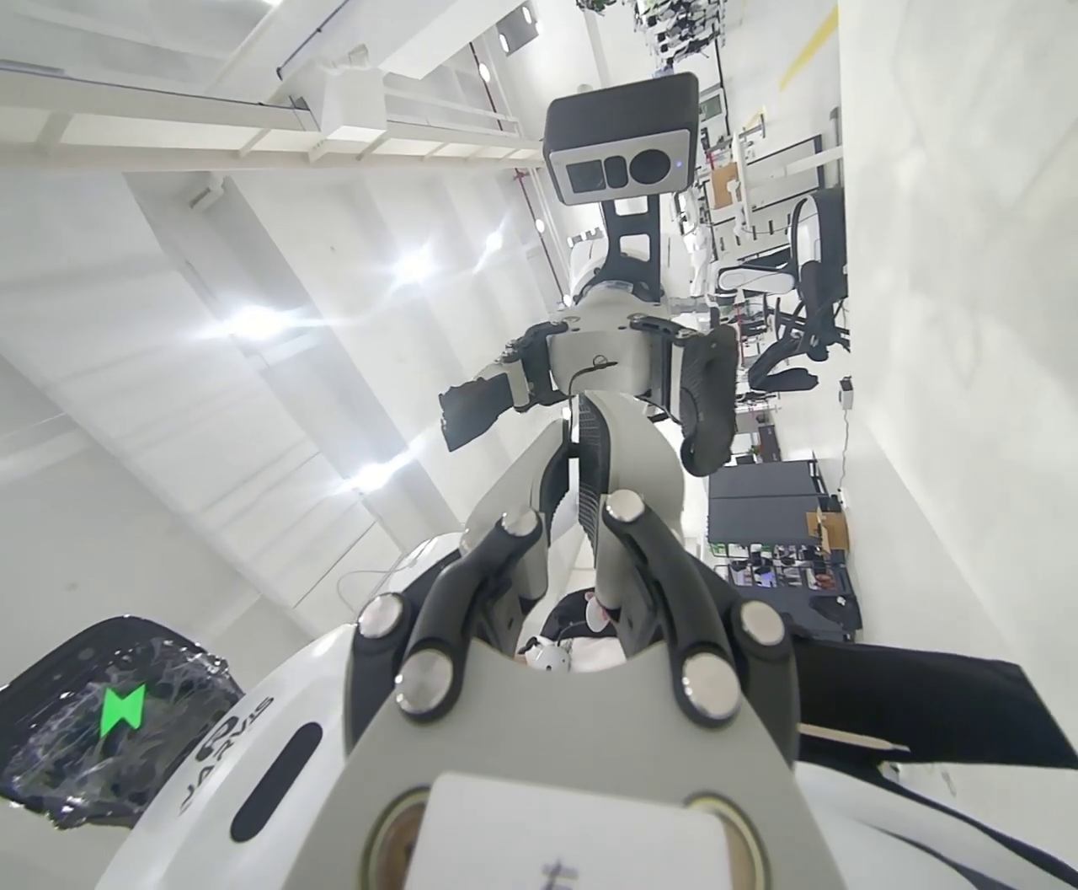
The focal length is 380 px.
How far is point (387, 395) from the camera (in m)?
4.75
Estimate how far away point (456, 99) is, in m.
5.63
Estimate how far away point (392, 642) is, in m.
0.07
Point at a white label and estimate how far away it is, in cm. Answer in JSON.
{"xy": [488, 833], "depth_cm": 4.6}
